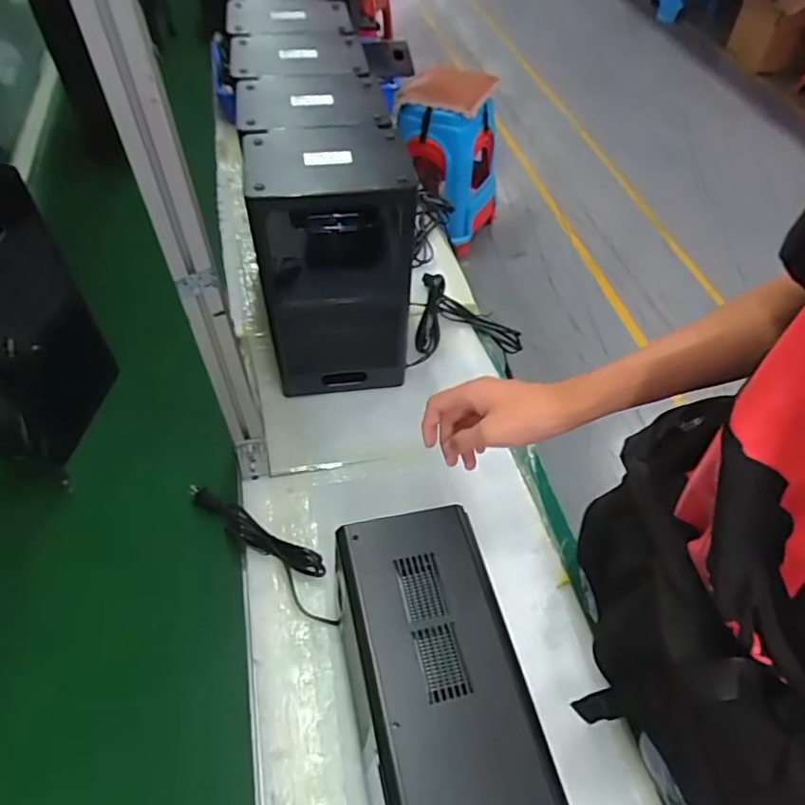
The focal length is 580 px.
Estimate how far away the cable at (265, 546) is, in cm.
73.7
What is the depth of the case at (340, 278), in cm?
80.1
